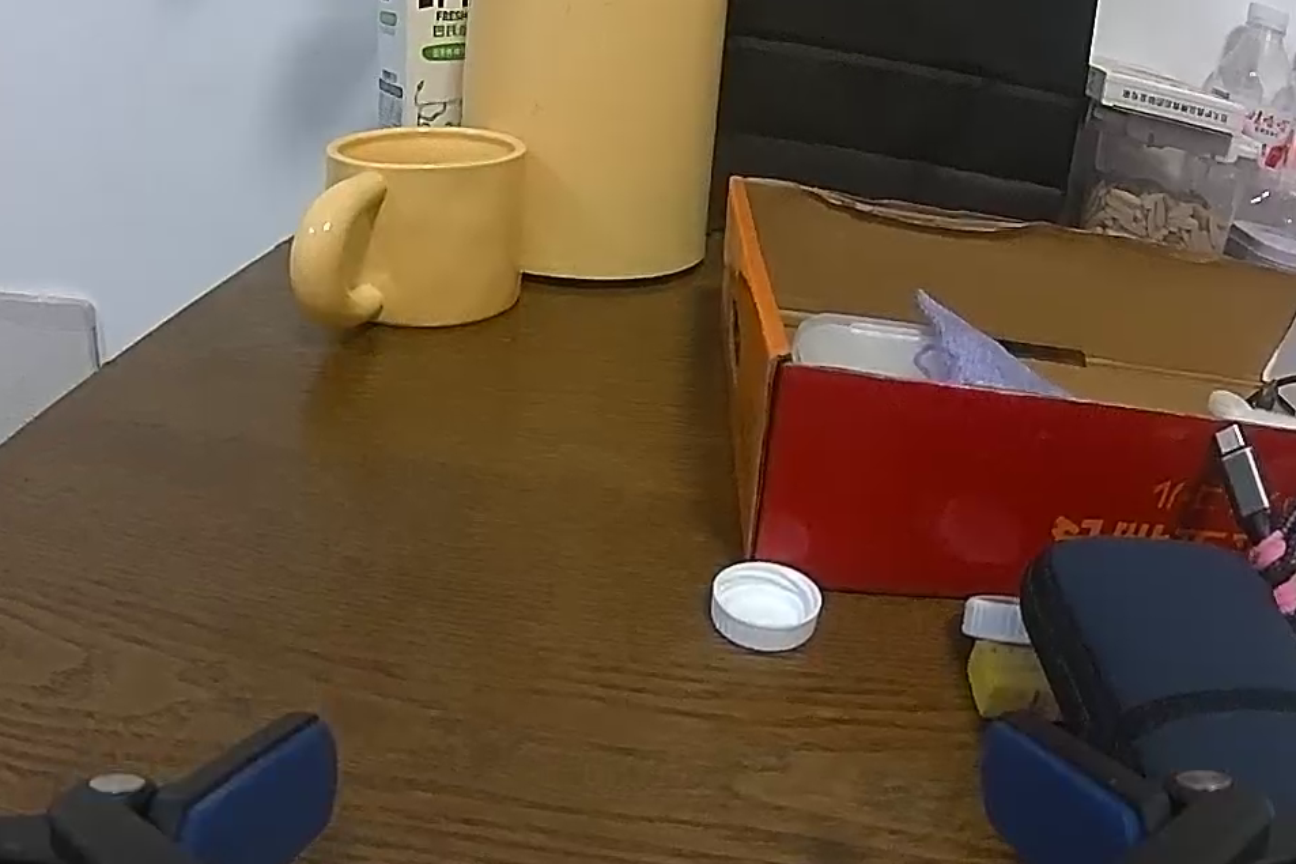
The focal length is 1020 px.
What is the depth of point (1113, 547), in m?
0.236
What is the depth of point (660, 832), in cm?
21.3
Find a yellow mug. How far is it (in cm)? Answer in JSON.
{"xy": [407, 234], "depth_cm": 43.0}
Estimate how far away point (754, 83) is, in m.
0.608
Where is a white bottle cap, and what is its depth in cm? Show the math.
Pixel: (762, 603)
Edges: (711, 606), (820, 606)
Size in pixels = 820 − 711 = 109 px
Physical size ≈ 3.0 cm
Distance from the camera = focal length × physical size / size in pixels = 1020 × 3.0 / 109 = 28.1 cm
